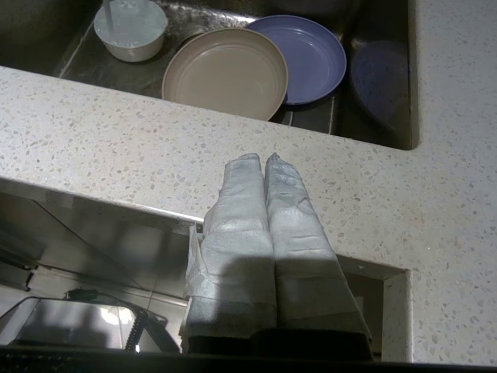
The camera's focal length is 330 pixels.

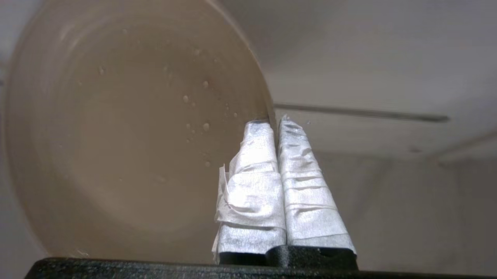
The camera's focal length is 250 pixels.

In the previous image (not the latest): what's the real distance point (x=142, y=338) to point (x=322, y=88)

24.3 inches

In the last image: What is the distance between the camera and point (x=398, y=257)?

The depth is 18.7 inches.

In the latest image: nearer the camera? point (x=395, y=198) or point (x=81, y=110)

point (x=81, y=110)

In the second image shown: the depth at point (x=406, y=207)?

Looks like 19.3 inches.

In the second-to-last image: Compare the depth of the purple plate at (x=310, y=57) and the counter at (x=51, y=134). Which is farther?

I think the purple plate.

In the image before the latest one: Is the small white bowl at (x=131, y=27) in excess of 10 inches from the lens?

Yes

